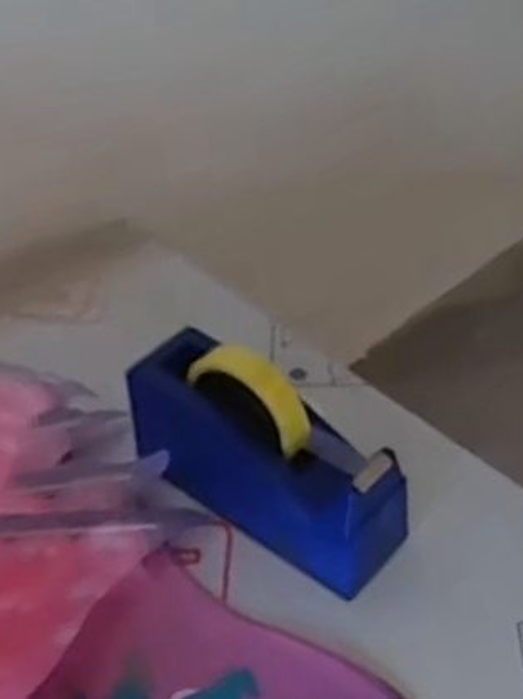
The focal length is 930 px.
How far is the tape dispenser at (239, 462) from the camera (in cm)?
63.9
